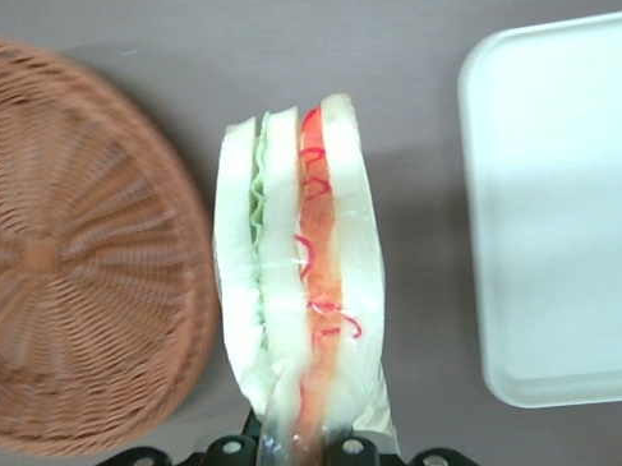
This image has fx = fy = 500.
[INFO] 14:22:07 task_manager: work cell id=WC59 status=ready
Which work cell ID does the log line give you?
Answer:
WC59
need distance the sandwich at (300, 281) to the surface at (156, 123)
Report lengths in centimeters.
Answer:
26.3 centimeters
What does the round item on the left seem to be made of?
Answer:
Woven wicker or rattan
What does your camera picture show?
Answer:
It shows a wrapped sandwich at your gripper, between a round woven basket and a white tray on a grey surface.
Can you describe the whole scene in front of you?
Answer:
A wrapped sandwich with white bread and green, orange and red layers is in the middle, right by the black gripper at the bottom edge. To its left is a round brown woven basket, and to its right is a white tray with rounded corners. Everything is seen against a plain grey surface.
